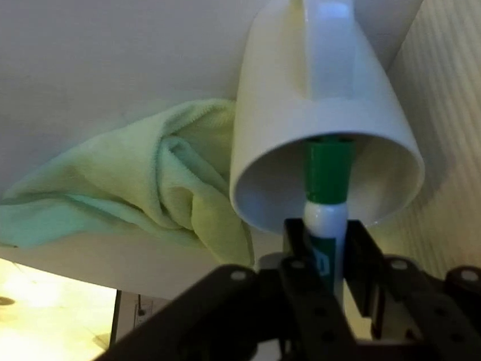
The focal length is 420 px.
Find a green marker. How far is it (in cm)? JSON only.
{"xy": [329, 153], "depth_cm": 14.9}
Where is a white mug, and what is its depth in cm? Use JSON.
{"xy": [314, 91], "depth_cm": 15.8}
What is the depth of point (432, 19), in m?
0.204
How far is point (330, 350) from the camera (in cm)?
8.4
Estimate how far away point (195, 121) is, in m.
0.287
